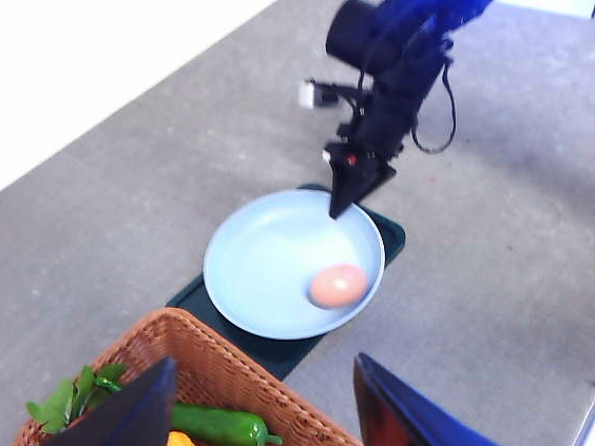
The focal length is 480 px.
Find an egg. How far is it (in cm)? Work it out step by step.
Location: (339, 286)
Endpoints: (309, 293), (367, 279)
Apparent size = sqrt((367 - 309)^2 + (293 - 279)^2) = 60 px
Physical size: about 6.4 cm
Distance from the camera = focal length * physical size / apparent size = 480 * 6.4 / 60 = 51.2 cm
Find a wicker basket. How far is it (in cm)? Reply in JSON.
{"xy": [248, 381], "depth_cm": 42.9}
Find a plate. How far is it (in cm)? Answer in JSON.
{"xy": [263, 269], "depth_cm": 57.9}
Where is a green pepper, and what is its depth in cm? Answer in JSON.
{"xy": [221, 425], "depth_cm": 42.2}
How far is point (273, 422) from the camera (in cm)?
42.1
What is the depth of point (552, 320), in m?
0.486
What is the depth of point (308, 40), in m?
0.919
